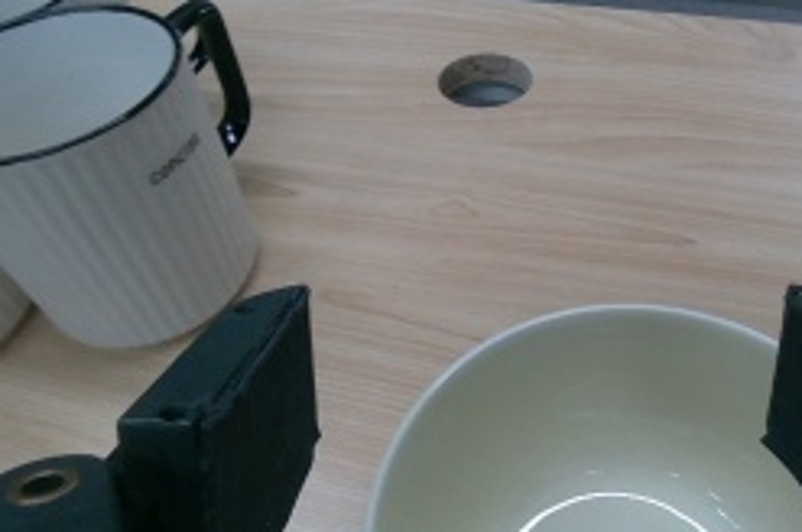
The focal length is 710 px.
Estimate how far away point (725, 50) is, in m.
0.379
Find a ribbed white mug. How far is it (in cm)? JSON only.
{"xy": [69, 183], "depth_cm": 20.3}
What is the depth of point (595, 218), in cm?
30.1
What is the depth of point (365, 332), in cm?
26.9
